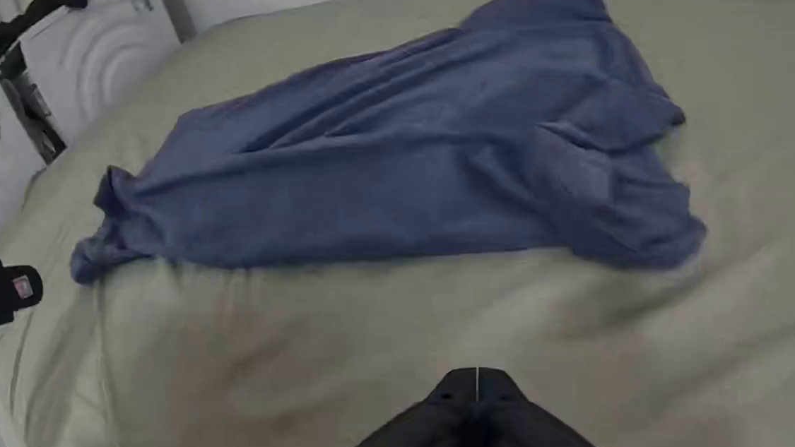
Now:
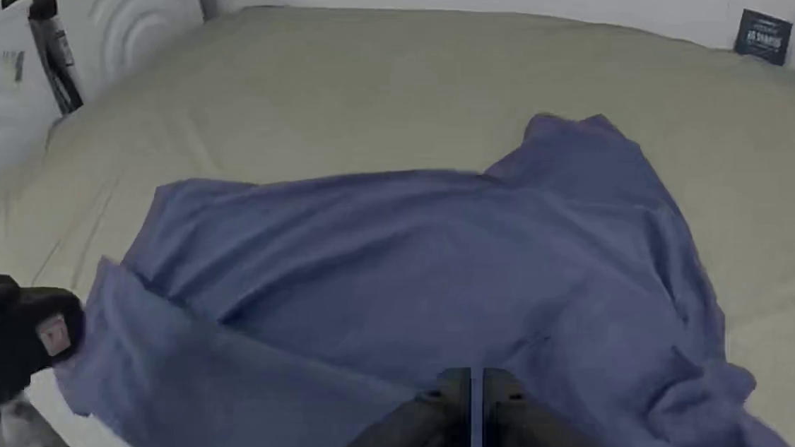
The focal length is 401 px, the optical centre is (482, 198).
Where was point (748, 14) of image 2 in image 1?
out of view
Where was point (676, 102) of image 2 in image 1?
[689, 31]
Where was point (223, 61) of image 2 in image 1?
[184, 80]
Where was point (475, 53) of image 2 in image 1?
[442, 16]
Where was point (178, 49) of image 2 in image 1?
[150, 77]
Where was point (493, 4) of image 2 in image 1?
out of view
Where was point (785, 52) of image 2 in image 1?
out of view
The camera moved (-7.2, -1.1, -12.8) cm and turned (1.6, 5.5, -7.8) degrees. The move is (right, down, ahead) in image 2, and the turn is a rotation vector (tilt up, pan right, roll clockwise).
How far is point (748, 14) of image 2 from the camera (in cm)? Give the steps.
Match in image 1: out of view, so can't triangulate
Estimated depth ≈ 91.0 cm
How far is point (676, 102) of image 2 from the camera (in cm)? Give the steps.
Match in image 1: (689, 31)
Lens distortion: too large to triangulate
Estimated depth ≈ 62.3 cm
